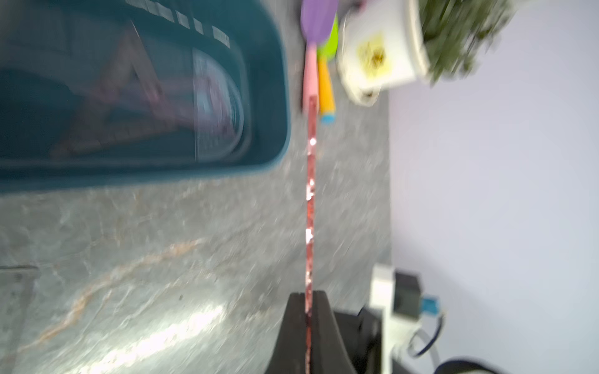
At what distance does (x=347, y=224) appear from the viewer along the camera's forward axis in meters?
0.424

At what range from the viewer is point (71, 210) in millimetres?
158

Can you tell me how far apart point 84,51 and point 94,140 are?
0.206 ft

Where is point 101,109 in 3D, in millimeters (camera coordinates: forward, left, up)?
(167, 159, 56)

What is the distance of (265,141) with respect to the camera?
0.244 m

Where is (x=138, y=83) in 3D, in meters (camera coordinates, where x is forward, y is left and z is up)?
(0.183, 0.142, 0.082)

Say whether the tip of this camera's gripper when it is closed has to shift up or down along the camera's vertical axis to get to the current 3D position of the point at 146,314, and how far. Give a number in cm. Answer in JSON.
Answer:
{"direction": "down", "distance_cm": 6.0}

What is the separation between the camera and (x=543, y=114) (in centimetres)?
39.7

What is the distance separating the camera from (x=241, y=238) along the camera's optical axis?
0.846 feet

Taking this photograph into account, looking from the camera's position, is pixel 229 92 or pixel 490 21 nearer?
pixel 229 92

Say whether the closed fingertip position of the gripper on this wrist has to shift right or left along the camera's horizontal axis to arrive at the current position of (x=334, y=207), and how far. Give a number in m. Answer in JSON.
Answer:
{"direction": "right", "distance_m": 0.063}

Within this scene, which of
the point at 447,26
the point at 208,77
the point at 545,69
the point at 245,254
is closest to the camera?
the point at 208,77

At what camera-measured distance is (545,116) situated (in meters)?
0.396

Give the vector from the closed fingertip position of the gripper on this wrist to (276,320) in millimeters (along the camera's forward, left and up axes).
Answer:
(199, 34, -128)

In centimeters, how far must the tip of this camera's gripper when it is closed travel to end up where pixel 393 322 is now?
15.0

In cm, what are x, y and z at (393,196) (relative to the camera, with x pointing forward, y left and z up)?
(57.8, -25.5, -3.0)

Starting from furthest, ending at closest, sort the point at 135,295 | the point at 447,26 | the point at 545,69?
the point at 545,69, the point at 447,26, the point at 135,295

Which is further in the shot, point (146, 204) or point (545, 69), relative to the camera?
point (545, 69)

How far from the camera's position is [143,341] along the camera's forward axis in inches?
7.42

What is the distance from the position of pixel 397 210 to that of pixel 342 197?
24.8 cm

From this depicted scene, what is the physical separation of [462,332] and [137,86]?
2.428 feet

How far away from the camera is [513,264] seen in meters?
0.433

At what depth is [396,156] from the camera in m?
0.568

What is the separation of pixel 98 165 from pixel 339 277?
14.99 inches

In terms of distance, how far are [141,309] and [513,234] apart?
0.627 meters

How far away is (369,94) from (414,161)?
208 mm

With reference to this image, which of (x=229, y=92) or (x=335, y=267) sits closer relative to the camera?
(x=229, y=92)
